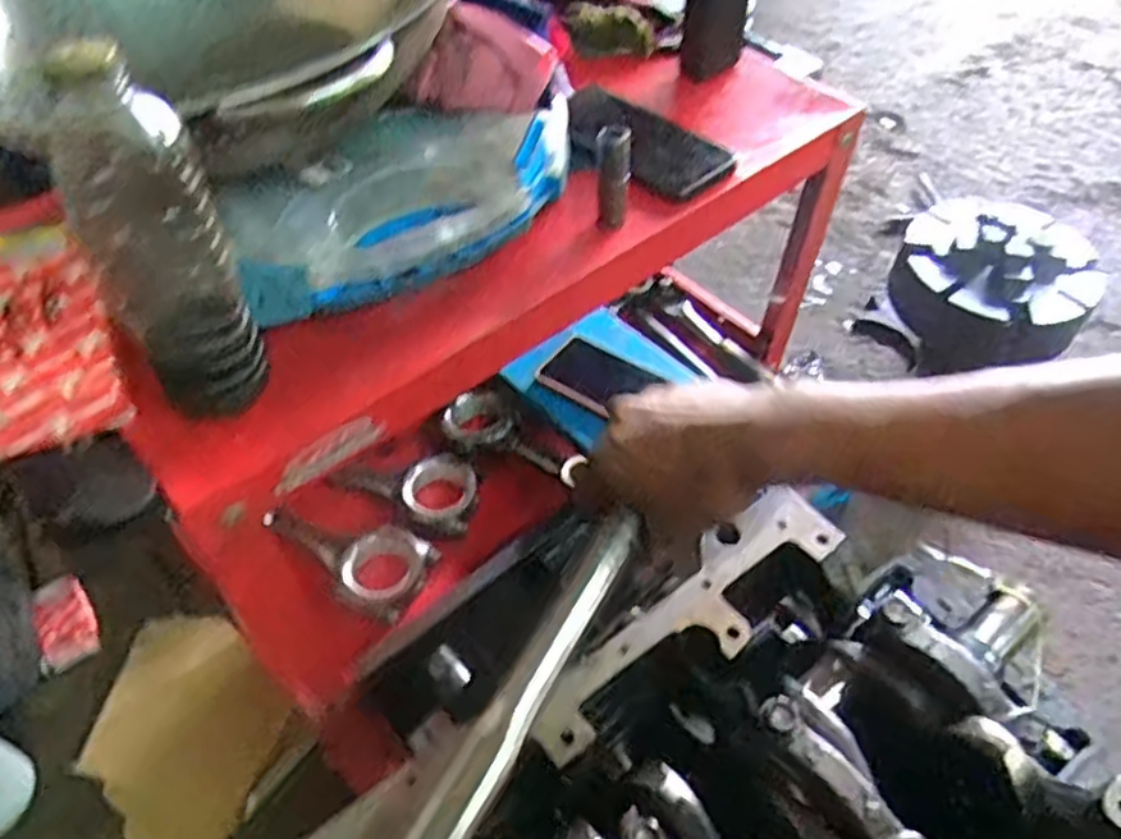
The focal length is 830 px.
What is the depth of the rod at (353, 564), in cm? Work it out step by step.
Endpoints: (268, 512), (414, 599)
True size ~ 16.2 cm
Size in the image = sqrt((414 - 268)**2 + (599 - 512)**2) = 170 px
Distance from the camera = focal length * true size / size in the image = 830 * 16.2 / 170 = 79.1 cm
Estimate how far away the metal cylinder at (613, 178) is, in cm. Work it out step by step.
Endpoints: (613, 124), (613, 231)
True size ~ 7.5 cm
Size in the image = 231 - 124 = 107 px
Distance from the camera = focal length * true size / size in the image = 830 * 7.5 / 107 = 58.2 cm
